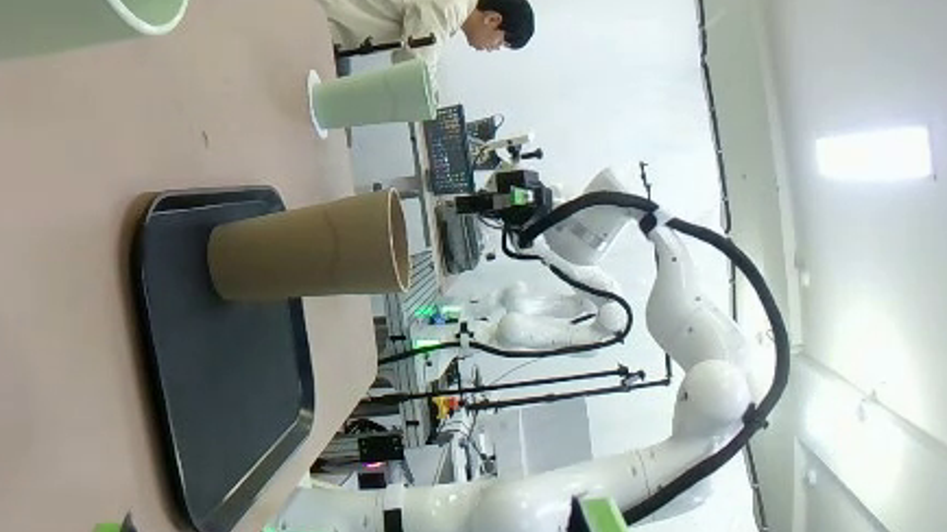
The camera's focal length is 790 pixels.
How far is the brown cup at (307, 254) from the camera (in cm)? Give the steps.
Actual size ≈ 7.1 cm
Opposite edges: (302, 207), (313, 296)
Size in the image = √((313 − 302)² + (296 − 207)²) = 90 px
Depth = focal length × actual size / size in the image = 790 × 7.1 / 90 = 62.3 cm
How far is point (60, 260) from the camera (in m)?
0.439
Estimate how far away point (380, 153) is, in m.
3.055
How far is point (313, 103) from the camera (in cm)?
108.1
